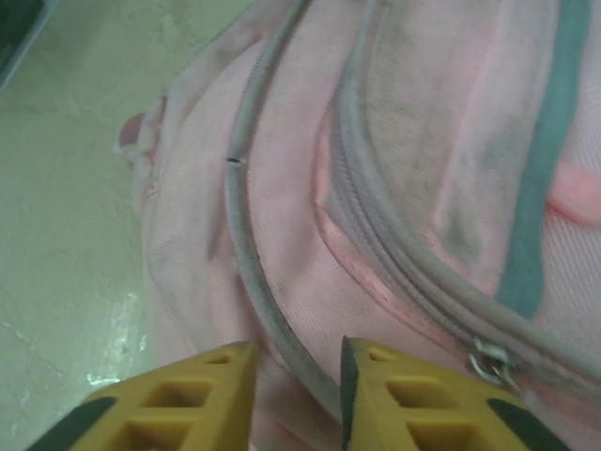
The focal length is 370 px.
[request] Next: the spot at (x=23, y=148) or the spot at (x=232, y=432), which is closer to the camera?
[reply] In this photo, of the spot at (x=23, y=148) and the spot at (x=232, y=432), the one closer to the camera is the spot at (x=232, y=432).
[request] Compared with the spot at (x=109, y=52), is the spot at (x=97, y=131) farther from the camera?
[reply] no
[request] how far the spot at (x=243, y=437) from the spot at (x=232, y=432)
[reply] The estimated distance from the spot at (x=232, y=432) to the spot at (x=243, y=437) is 1.4 cm.
